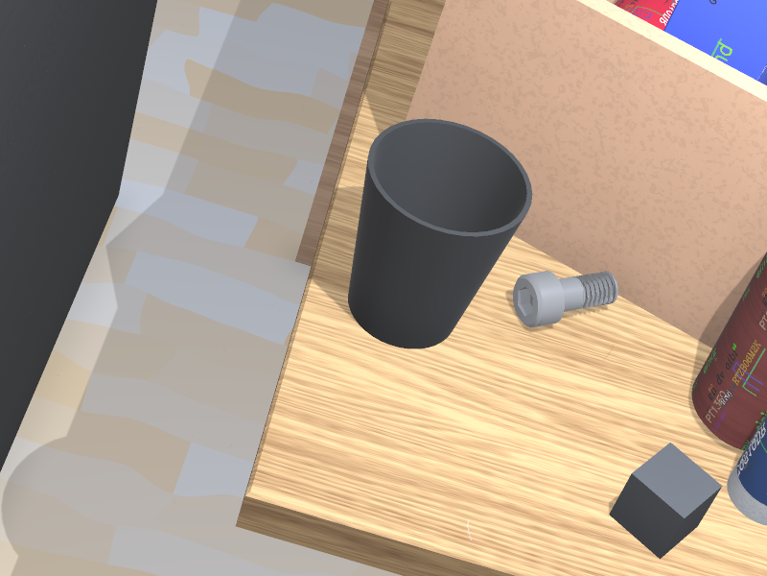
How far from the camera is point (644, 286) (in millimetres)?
1073

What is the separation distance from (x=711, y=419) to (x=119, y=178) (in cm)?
109.2

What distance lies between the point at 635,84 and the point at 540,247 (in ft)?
0.451

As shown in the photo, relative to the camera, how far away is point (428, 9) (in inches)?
48.92

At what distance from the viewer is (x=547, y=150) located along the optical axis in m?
1.052

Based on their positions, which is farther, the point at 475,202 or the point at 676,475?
the point at 475,202

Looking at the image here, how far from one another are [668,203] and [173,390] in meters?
0.909

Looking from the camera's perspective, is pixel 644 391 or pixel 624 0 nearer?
pixel 644 391

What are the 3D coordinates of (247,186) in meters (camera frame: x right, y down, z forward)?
(-0.157, -0.117, 2.086)

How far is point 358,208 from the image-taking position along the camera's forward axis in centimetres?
108.2

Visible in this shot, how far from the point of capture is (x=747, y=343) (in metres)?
0.975

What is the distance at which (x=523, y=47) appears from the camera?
102.1 centimetres

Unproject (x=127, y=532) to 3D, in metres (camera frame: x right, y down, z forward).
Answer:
(-0.242, 0.231, 1.708)

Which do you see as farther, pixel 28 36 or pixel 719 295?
pixel 28 36

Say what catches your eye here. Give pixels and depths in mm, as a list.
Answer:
- cube [664, 500]: 930 mm
- cup [417, 257]: 949 mm

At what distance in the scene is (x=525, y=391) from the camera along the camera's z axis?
39.81 inches

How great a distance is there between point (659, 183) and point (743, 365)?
0.118 meters

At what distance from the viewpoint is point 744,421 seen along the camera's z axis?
0.999 m
